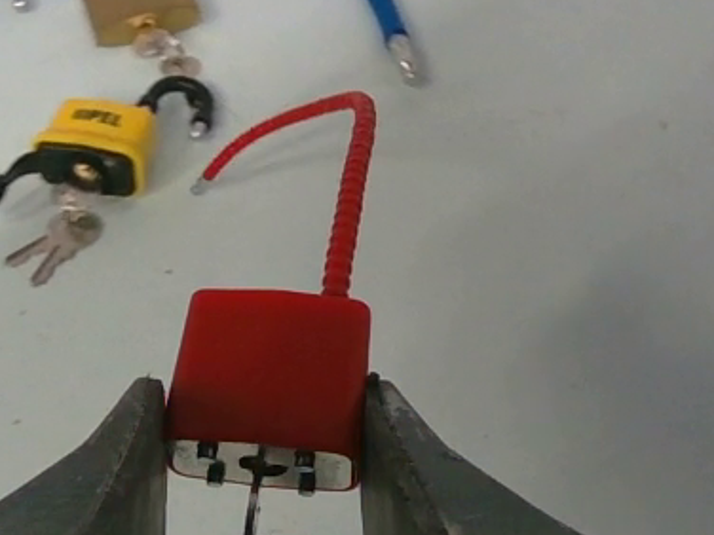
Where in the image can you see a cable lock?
(266, 353)

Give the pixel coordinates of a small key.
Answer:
[251,518]

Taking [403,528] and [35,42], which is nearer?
[403,528]

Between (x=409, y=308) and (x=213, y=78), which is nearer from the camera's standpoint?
(x=409, y=308)

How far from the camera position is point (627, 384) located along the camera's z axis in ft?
1.043

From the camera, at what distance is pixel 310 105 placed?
0.387 meters

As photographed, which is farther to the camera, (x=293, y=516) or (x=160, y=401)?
(x=293, y=516)

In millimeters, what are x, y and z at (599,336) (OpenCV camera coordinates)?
(94, 28, 331)

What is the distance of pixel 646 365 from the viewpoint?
32.4 centimetres

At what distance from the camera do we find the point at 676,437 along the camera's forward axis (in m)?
0.306

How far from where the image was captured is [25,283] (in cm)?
33.2

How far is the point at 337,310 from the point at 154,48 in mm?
315

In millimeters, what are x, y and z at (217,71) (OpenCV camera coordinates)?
(-72, -100, 416)

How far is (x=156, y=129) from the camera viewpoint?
389mm

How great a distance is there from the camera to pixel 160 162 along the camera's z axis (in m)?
0.376

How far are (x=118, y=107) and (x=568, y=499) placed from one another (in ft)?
0.811

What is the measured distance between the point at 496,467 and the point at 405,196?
131mm

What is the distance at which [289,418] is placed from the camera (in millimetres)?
130

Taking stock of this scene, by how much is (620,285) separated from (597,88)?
120mm
